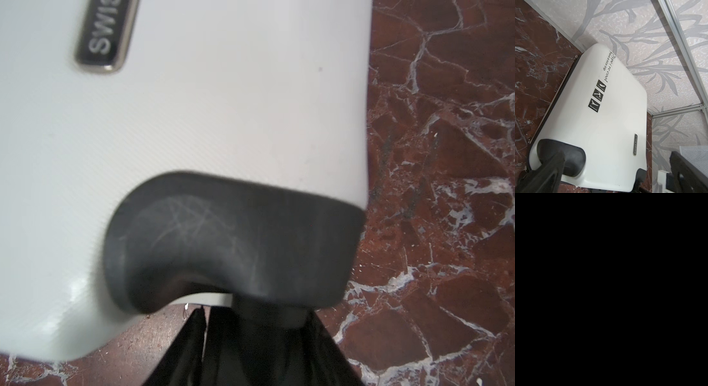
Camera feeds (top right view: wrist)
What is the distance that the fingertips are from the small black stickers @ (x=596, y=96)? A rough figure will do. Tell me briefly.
The small black stickers @ (x=596, y=96) lies roughly 18 cm from the fingertips.
